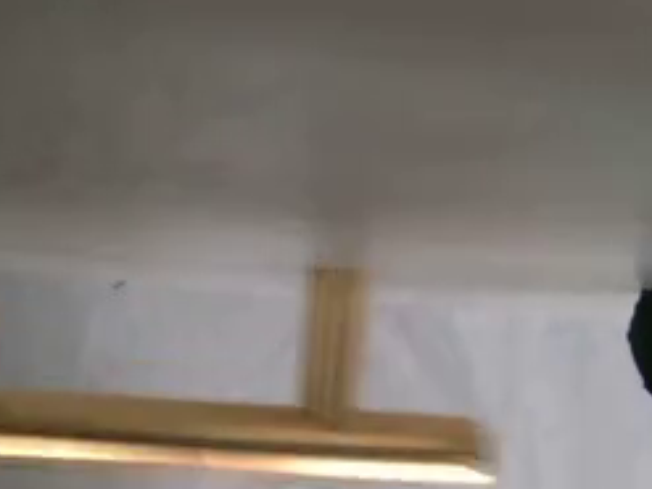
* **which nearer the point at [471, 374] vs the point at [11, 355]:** The point at [11, 355].
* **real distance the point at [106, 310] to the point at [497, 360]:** 0.26 m.
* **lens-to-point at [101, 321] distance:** 0.52 m.
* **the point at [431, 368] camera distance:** 0.57 m.
